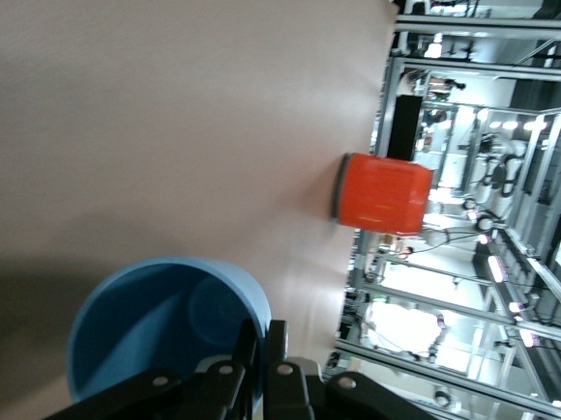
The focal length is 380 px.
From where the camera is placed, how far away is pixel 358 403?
101 mm

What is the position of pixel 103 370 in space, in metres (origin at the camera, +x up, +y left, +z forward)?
(-0.068, 0.075, 0.159)

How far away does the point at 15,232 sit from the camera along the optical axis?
17.5cm

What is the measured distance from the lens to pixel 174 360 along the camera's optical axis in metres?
0.20

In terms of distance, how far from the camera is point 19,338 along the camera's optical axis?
0.611 ft

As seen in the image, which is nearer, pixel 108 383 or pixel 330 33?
pixel 108 383

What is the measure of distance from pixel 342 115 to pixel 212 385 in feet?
2.41

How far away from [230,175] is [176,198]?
0.09 metres

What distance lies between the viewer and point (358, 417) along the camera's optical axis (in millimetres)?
99

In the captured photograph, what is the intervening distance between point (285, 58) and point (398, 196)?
1.512ft

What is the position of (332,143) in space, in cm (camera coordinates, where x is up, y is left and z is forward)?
(13.2, -10.3, 74.1)

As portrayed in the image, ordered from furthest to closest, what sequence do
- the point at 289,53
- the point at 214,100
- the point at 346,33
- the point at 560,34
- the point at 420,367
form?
the point at 420,367, the point at 560,34, the point at 346,33, the point at 289,53, the point at 214,100

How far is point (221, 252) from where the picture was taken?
38.1 cm

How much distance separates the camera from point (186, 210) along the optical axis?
30.7cm

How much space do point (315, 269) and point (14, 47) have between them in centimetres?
72.7

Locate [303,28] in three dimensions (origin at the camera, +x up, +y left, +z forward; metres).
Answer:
(0.234, -0.029, 0.481)

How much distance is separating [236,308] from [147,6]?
19.0 centimetres

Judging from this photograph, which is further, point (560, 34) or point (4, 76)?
point (560, 34)

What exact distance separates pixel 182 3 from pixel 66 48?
0.10 metres

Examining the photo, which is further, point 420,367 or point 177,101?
point 420,367

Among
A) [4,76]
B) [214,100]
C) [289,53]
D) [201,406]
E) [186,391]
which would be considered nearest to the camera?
[201,406]

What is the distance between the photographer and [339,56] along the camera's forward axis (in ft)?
2.19

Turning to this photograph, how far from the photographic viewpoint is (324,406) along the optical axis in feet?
0.36
